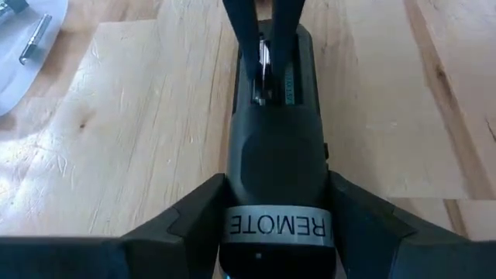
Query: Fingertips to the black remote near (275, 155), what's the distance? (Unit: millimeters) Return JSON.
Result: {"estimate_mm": 20}
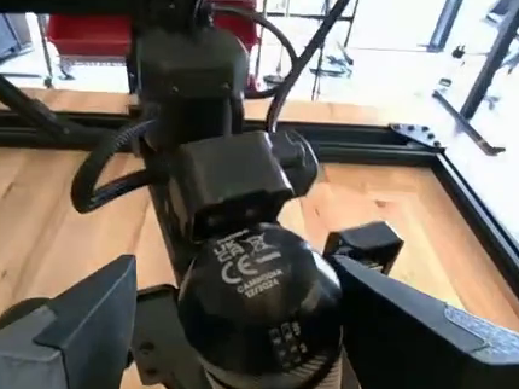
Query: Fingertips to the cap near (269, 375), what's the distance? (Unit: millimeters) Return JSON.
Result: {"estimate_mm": 35}
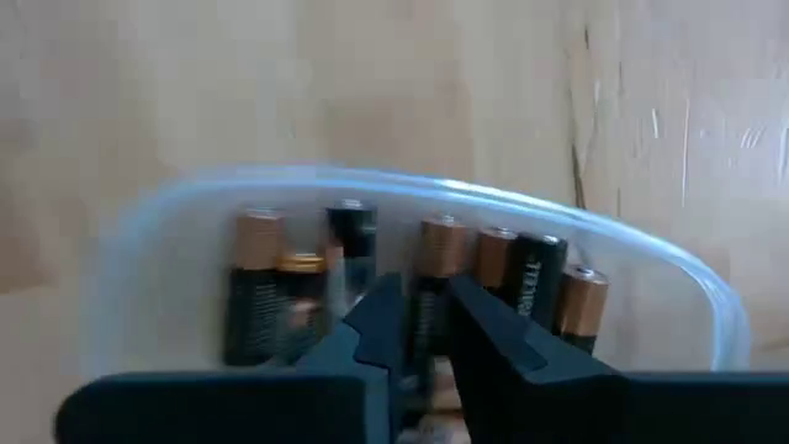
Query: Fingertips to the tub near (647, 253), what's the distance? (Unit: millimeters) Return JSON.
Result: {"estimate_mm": 69}
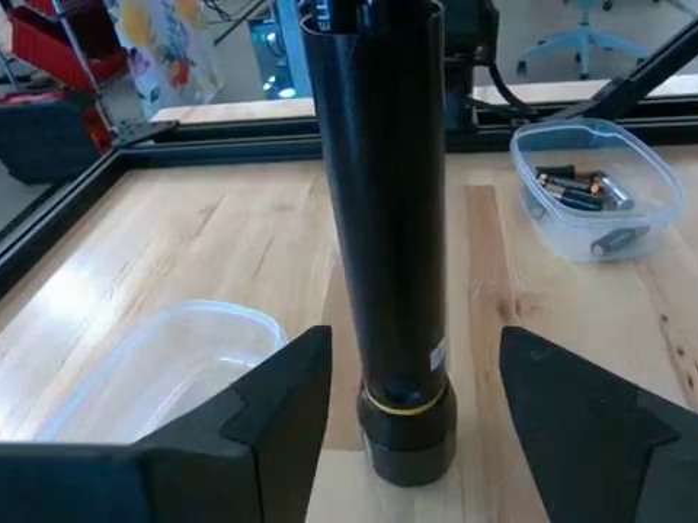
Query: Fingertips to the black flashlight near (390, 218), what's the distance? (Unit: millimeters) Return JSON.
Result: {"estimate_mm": 52}
